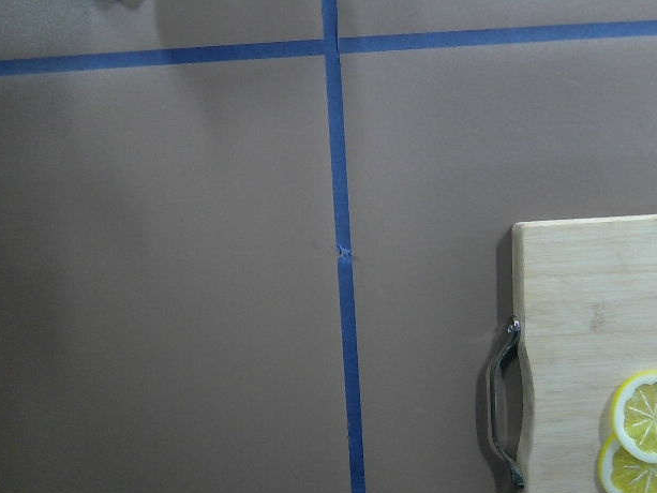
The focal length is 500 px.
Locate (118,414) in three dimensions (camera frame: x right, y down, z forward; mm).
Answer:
(-145, 116, 344)

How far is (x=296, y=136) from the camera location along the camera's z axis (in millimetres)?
329

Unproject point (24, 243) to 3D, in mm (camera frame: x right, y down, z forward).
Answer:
(-204, -2, 336)

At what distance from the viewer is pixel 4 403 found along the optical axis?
343 mm

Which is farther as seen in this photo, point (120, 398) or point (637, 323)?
point (120, 398)

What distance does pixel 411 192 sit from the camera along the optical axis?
0.332 meters

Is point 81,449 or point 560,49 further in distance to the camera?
point 81,449

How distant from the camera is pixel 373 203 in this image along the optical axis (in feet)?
1.091

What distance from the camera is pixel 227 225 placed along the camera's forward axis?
33.4cm

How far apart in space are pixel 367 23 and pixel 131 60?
155 mm

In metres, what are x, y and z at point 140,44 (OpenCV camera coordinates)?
(-0.122, -0.132, 0.326)

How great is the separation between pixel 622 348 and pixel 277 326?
22.7 centimetres

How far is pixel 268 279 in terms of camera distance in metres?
0.336

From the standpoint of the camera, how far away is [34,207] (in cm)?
33.4

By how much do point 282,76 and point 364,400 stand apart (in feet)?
0.735

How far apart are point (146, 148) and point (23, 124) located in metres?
0.083

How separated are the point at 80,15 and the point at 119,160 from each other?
9.6 cm

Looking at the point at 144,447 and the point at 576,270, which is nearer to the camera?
the point at 576,270

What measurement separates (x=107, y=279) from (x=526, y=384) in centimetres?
28.9

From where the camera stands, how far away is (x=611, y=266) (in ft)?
1.045

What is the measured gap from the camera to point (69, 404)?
1.126ft
